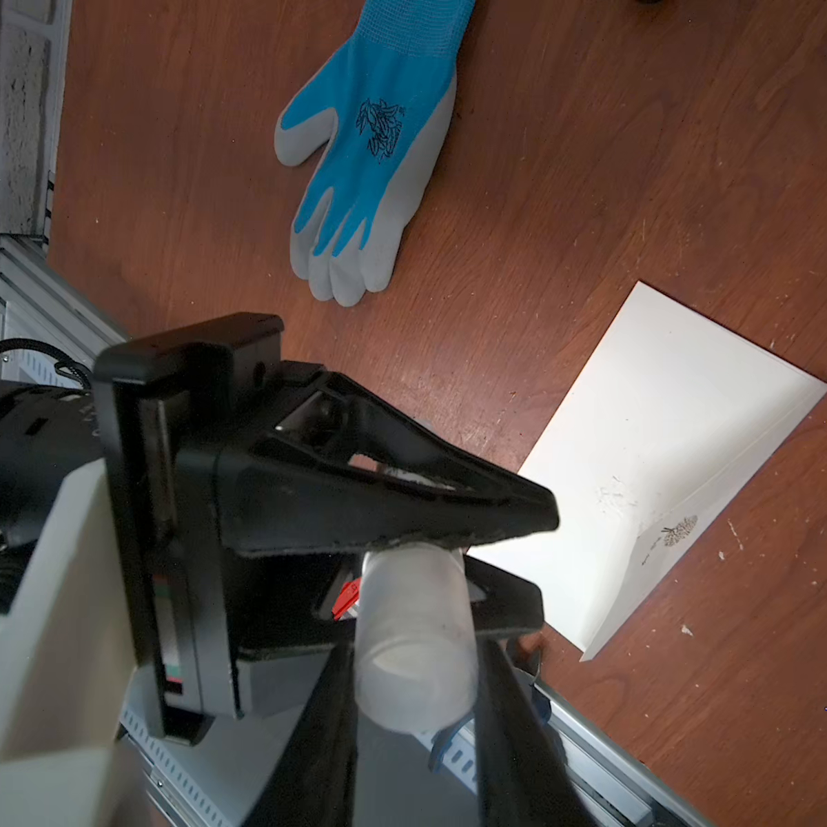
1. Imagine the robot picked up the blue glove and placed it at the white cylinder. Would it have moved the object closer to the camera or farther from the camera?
Closer.
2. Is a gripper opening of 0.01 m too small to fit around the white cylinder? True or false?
True.
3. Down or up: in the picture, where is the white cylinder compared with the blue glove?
Down.
